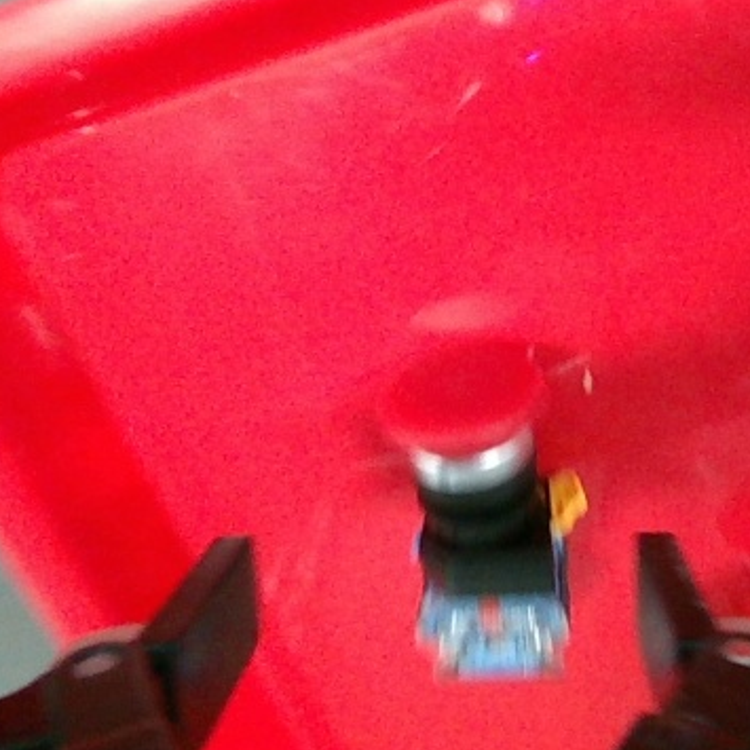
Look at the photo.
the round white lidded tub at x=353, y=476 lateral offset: no round white lidded tub in view
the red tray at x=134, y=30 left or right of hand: left
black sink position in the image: no black sink in view
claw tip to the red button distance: 1.0 in
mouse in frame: no
